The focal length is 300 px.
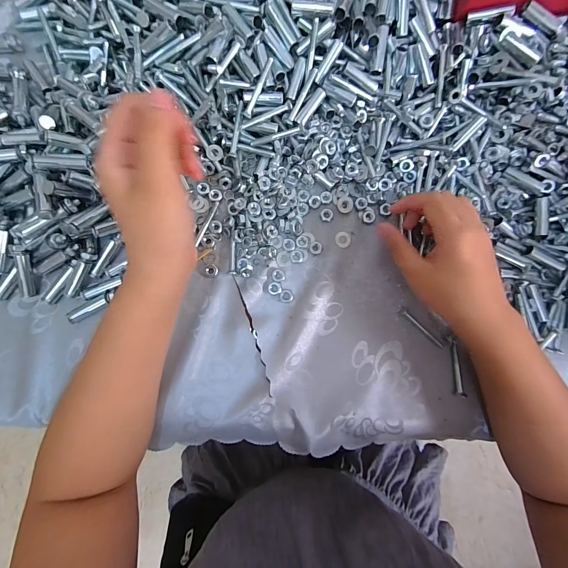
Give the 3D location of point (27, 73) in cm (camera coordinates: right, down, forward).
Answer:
(-26.8, -22.0, 30.9)

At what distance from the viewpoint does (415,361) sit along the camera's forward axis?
0.303 metres

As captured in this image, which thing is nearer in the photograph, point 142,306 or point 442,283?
point 142,306

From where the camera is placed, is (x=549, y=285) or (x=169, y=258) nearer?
(x=169, y=258)

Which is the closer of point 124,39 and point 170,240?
point 170,240

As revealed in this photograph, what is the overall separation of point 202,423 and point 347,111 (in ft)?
1.135

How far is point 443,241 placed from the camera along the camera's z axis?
0.240 meters

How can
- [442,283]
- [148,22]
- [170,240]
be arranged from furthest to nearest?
1. [148,22]
2. [442,283]
3. [170,240]

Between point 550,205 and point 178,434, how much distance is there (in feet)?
1.457

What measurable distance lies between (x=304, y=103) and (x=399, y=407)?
0.319 metres

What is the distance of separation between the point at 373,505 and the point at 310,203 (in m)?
0.338

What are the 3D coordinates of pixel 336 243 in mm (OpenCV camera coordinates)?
(55, -42, 309)

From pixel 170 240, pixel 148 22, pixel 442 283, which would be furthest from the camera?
pixel 148 22

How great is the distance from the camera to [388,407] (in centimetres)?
29.9

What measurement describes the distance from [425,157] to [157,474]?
1.179m

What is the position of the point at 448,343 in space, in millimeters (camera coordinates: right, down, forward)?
(167, 60, 301)

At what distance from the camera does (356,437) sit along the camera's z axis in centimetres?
30.3

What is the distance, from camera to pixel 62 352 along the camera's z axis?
294 mm

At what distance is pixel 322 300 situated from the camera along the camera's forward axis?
30.3 centimetres

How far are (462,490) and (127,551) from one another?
118.8 cm

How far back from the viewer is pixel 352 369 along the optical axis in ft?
0.981

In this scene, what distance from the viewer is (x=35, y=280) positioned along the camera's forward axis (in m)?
0.290

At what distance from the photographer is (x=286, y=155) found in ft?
1.017
